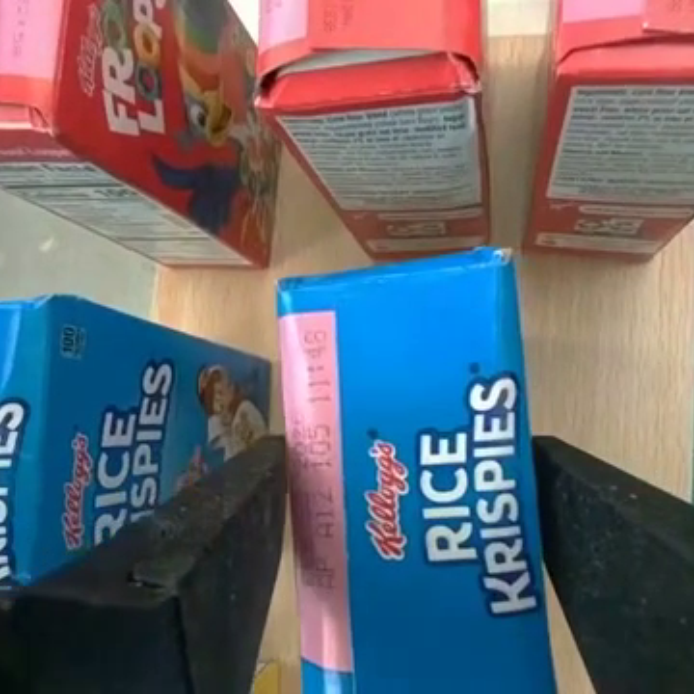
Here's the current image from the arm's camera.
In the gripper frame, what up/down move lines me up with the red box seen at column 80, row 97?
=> up by 6.1 centimetres
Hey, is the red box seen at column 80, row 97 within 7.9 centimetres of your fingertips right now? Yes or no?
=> no
